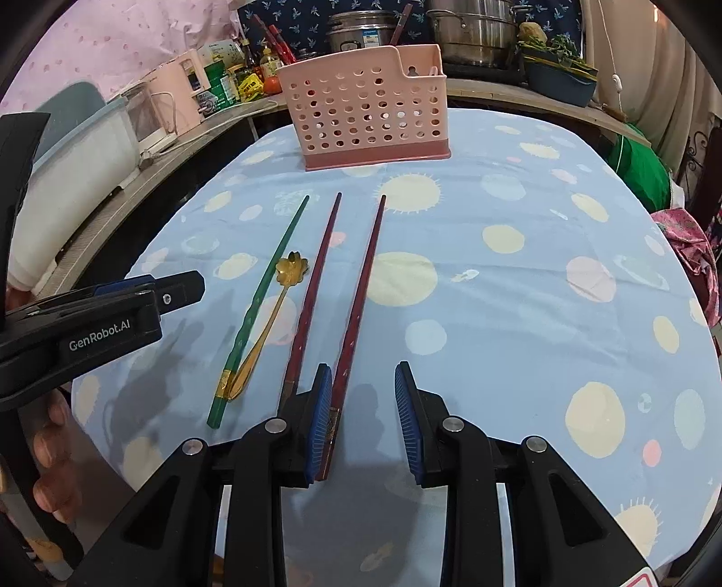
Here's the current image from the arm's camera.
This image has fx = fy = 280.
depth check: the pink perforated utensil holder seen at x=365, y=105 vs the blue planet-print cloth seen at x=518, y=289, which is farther the pink perforated utensil holder
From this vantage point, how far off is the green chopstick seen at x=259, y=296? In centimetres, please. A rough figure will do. 21 centimetres
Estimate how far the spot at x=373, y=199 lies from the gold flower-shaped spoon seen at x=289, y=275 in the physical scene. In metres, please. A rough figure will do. 0.12 metres
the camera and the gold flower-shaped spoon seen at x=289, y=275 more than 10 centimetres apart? yes
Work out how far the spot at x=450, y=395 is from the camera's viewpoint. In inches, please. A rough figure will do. 5 inches
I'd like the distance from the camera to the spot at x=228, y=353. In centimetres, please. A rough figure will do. 18 centimetres
